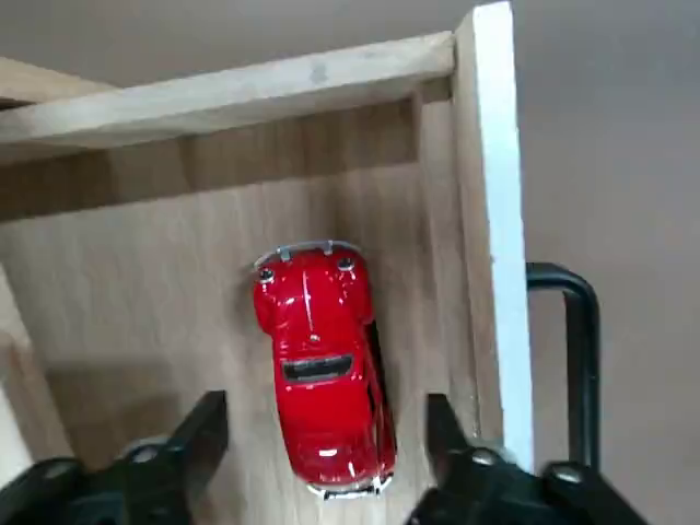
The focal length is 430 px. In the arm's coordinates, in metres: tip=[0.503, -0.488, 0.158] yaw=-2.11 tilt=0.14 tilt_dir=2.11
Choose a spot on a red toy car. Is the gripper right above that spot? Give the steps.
Red toy car: at (323, 377)
Spot straight below the gripper: (329, 406)
Error right in the picture ≈ -0.002 m
Error up in the picture ≈ 0.013 m
Picture right, in the arm's axes = (cos(yaw), sin(yaw)) = (cos(-2.11), sin(-2.11)) = (-0.513, -0.858)
Picture up, in the arm's axes = (-sin(yaw), cos(yaw)) = (0.858, -0.513)
Move = error right × picture right + error up × picture up = -0.002 × (-0.513, -0.858) + 0.013 × (0.858, -0.513) = (0.012, -0.005) m
New position = tip + move = (0.503, -0.488) + (0.012, -0.005) = (0.515, -0.493) m
Length of the move = √(0.012² + (-0.005)²) = 0.013 m
Lined up (within 0.02 m)? 0.013 < 0.02, so yes
